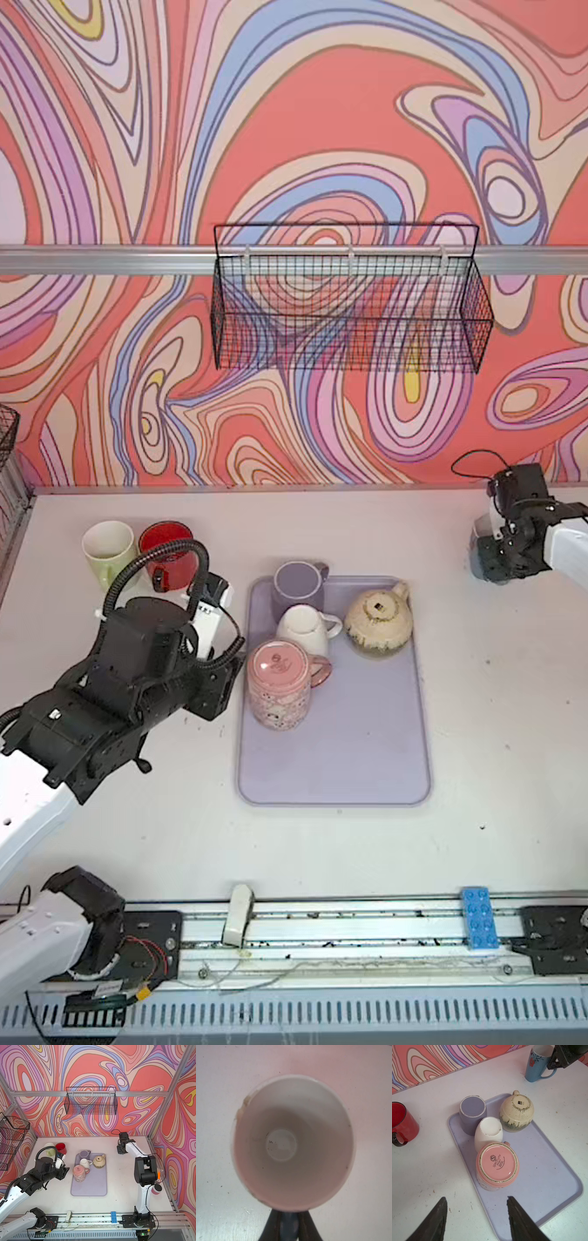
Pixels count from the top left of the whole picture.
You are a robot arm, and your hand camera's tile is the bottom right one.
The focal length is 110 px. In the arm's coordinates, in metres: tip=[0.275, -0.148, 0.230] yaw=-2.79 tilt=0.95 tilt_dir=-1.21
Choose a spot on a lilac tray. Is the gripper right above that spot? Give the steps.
Lilac tray: pixel (548, 1180)
Spot straight below the gripper: (476, 1203)
Error right in the image: about 0.204 m
Error up in the image: about 0.053 m
Image right, in the arm's axes = (cos(yaw), sin(yaw)) = (cos(-2.79), sin(-2.79)) = (-0.939, -0.344)
Image up, in the arm's axes = (-sin(yaw), cos(yaw)) = (0.344, -0.939)
Move = error right * image right + error up * image up = 0.204 * (-0.939, -0.344) + 0.053 * (0.344, -0.939) = (-0.173, -0.120) m
New position = tip + move = (0.275, -0.148) + (-0.173, -0.120) = (0.102, -0.268) m
Length of the move = sqrt((-0.173)^2 + (-0.120)^2) = 0.211 m
Lined up (within 0.02 m)? 0.211 >= 0.02, so no
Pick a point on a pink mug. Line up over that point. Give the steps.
Pink mug: pixel (497, 1163)
Spot straight below the gripper: (476, 1203)
Error right in the image: about 0.041 m
Error up in the image: about 0.065 m
Image right, in the arm's axes = (cos(yaw), sin(yaw)) = (cos(-2.79), sin(-2.79)) = (-0.939, -0.344)
Image up, in the arm's axes = (-sin(yaw), cos(yaw)) = (0.344, -0.939)
Move = error right * image right + error up * image up = 0.041 * (-0.939, -0.344) + 0.065 * (0.344, -0.939) = (-0.016, -0.075) m
New position = tip + move = (0.275, -0.148) + (-0.016, -0.075) = (0.259, -0.223) m
Length of the move = sqrt((-0.016)^2 + (-0.075)^2) = 0.077 m
Lined up already (within 0.02 m)? 0.077 >= 0.02, so no
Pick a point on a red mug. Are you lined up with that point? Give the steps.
Red mug: pixel (394, 1120)
Spot straight below the gripper: (476, 1203)
Error right in the image: about -0.262 m
Error up in the image: about 0.223 m
Image right, in the arm's axes = (cos(yaw), sin(yaw)) = (cos(-2.79), sin(-2.79)) = (-0.939, -0.344)
Image up, in the arm's axes = (-sin(yaw), cos(yaw)) = (0.344, -0.939)
Move = error right * image right + error up * image up = -0.262 * (-0.939, -0.344) + 0.223 * (0.344, -0.939) = (0.323, -0.119) m
New position = tip + move = (0.275, -0.148) + (0.323, -0.119) = (0.598, -0.267) m
Length of the move = sqrt(0.323^2 + (-0.119)^2) = 0.344 m
Lined up (within 0.02 m)? 0.344 >= 0.02, so no
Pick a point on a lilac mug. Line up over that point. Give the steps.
Lilac mug: pixel (472, 1108)
Spot straight below the gripper: (476, 1203)
Error right in the image: about -0.011 m
Error up in the image: about 0.218 m
Image right, in the arm's axes = (cos(yaw), sin(yaw)) = (cos(-2.79), sin(-2.79)) = (-0.939, -0.344)
Image up, in the arm's axes = (-sin(yaw), cos(yaw)) = (0.344, -0.939)
Move = error right * image right + error up * image up = -0.011 * (-0.939, -0.344) + 0.218 * (0.344, -0.939) = (0.085, -0.201) m
New position = tip + move = (0.275, -0.148) + (0.085, -0.201) = (0.360, -0.349) m
Length of the move = sqrt(0.085^2 + (-0.201)^2) = 0.218 m
Lined up already (within 0.02 m)? 0.218 >= 0.02, so no
